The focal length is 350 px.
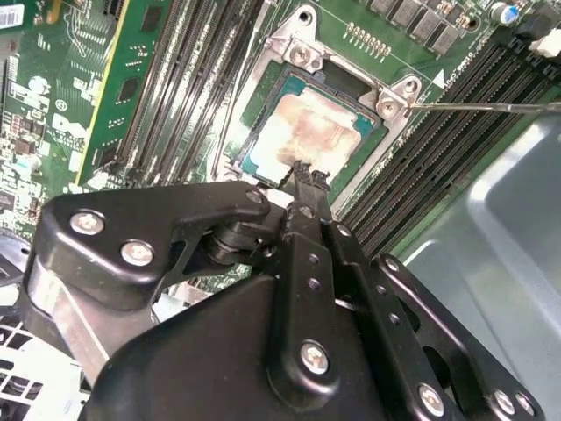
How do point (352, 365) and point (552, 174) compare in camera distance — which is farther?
point (552, 174)

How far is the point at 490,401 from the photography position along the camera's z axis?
0.079 m

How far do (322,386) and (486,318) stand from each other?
12.4cm

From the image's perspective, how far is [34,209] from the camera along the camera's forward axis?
198 millimetres

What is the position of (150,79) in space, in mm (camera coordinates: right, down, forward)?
(-57, -57, 152)

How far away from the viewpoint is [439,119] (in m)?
0.163

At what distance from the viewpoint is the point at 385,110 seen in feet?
0.516

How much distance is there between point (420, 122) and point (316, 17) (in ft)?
0.223

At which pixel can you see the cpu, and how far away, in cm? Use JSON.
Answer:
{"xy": [308, 130], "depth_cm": 16.1}

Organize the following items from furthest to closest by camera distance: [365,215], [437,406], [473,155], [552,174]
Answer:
[365,215], [473,155], [552,174], [437,406]

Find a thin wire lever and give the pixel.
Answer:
(491, 107)

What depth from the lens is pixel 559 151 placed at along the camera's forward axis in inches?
6.06

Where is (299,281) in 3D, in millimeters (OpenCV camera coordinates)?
(5, 17, 81)

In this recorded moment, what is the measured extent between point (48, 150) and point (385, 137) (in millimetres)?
170

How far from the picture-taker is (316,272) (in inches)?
3.44

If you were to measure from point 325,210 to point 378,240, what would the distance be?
7.7cm

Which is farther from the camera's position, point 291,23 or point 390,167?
point 390,167

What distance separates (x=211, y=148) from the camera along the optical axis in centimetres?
17.3

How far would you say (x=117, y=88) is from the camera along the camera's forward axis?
0.438ft
